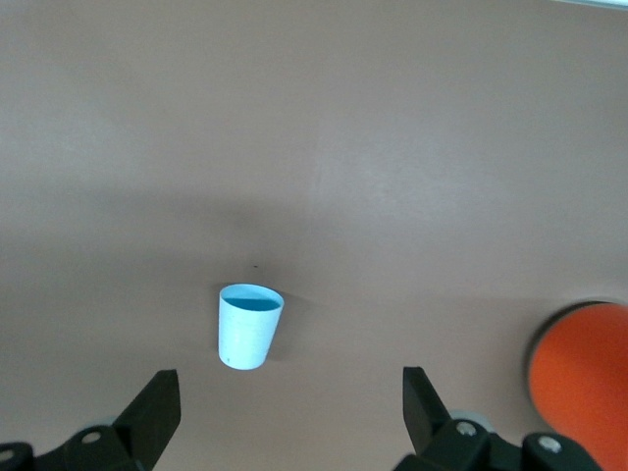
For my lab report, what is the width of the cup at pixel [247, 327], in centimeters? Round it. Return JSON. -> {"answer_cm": 7}
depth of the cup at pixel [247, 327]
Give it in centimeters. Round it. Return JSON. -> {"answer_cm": 42}
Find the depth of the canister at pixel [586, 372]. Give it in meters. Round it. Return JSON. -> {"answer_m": 0.39}
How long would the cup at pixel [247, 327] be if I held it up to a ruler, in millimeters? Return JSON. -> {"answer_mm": 100}
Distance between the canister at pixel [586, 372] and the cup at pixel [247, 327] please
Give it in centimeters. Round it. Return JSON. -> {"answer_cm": 36}
